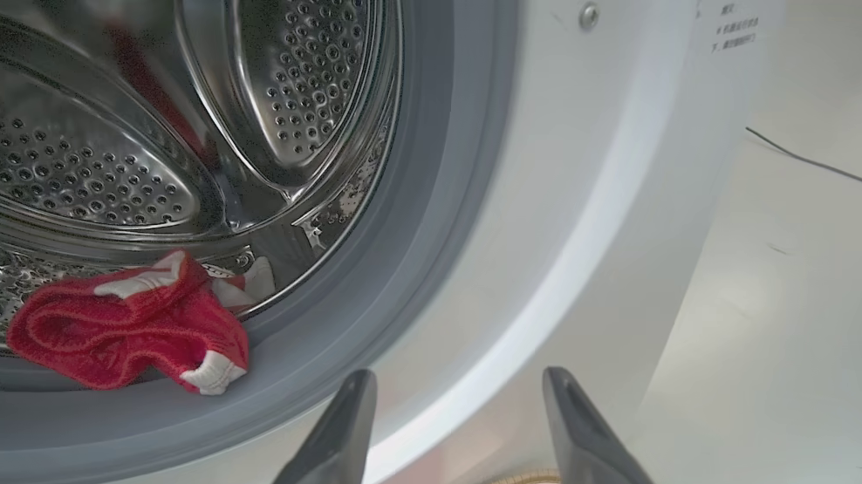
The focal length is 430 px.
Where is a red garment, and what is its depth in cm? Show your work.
Position in the image: (107, 325)
Opposite edges: (16, 314), (240, 324)
Apparent span = sqrt((240 - 16)^2 + (324 - 314)^2) = 224 px
True span: about 10.3 cm
Distance from the camera = focal length * true span / apparent span = 430 * 10.3 / 224 = 19.8 cm
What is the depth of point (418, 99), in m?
0.158
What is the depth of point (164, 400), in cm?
19.6
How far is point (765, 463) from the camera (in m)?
0.434
